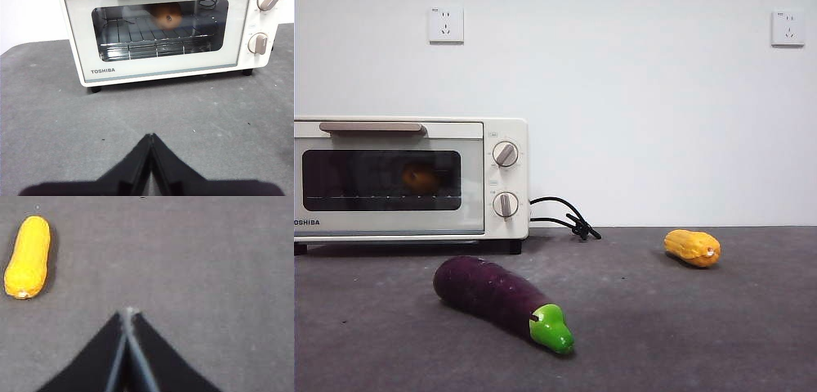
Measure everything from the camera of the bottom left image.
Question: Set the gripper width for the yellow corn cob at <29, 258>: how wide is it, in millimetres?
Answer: I'd say 44 mm.

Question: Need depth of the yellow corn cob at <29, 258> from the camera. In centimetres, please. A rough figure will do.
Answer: I'd estimate 53 cm.

